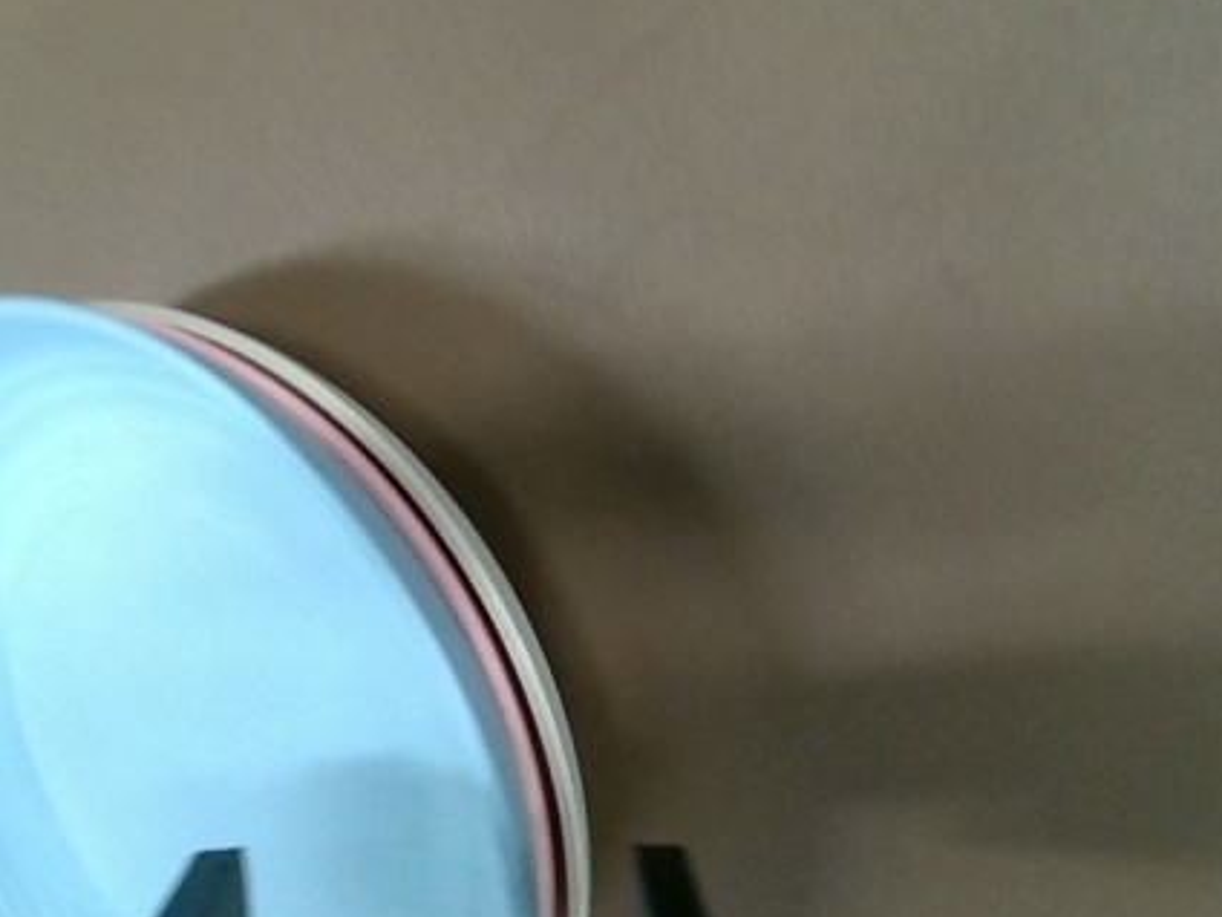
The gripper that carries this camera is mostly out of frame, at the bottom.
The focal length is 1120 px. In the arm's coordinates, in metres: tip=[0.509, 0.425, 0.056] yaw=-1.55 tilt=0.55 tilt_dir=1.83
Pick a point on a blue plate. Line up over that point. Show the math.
Blue plate: at (116, 635)
Where the gripper would land: (595, 756)
Gap right in the image: about -0.102 m
Gap up in the image: about 0.013 m
Image right, in the arm's axes = (cos(yaw), sin(yaw)) = (cos(-1.55), sin(-1.55)) = (0.021, -1.000)
Image up, in the arm's axes = (-sin(yaw), cos(yaw)) = (1.000, 0.021)
Move = gap right * image right + gap up * image up = -0.102 * (0.021, -1.000) + 0.013 * (1.000, 0.021) = (0.011, 0.102) m
Goal = tip + move = (0.509, 0.425) + (0.011, 0.102) = (0.520, 0.527) m
Distance to move = sqrt(0.011^2 + 0.102^2) = 0.103 m
Already lined up (within 0.02 m)? 0.103 >= 0.02, so no
